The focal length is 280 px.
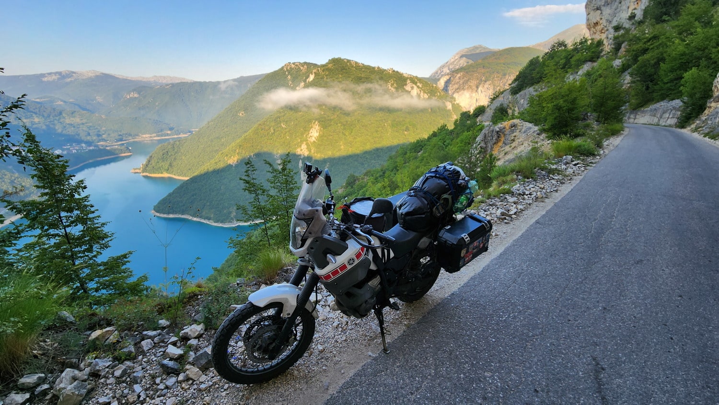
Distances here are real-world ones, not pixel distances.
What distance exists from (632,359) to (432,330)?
1.51 metres

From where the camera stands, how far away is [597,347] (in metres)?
2.30

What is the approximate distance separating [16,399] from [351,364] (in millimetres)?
2307

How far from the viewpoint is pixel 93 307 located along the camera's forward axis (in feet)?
14.0

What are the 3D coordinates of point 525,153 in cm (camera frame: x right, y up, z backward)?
(623, 185, -1051)

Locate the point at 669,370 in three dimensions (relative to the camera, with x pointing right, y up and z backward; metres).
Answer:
(2.29, -1.24, -2.06)

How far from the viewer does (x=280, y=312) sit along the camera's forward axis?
2.20m

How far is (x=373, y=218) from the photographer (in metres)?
2.74

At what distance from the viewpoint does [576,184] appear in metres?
6.76

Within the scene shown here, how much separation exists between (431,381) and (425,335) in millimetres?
495

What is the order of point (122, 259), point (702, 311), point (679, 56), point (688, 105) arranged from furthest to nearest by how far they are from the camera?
point (679, 56)
point (688, 105)
point (122, 259)
point (702, 311)

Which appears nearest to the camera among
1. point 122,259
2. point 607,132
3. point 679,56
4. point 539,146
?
point 122,259

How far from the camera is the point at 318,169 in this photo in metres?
2.17

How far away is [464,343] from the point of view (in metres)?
2.46

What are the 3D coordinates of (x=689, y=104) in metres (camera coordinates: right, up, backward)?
(22.92, 6.80, -19.47)

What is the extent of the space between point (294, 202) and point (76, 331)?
12.7m

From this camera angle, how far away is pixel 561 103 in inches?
484

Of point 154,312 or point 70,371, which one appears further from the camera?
point 154,312

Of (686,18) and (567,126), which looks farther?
(686,18)

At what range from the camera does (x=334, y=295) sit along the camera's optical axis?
87.7 inches

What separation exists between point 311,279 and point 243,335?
65cm

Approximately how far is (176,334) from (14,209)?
29.2ft

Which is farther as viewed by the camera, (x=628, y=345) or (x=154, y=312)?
(x=154, y=312)
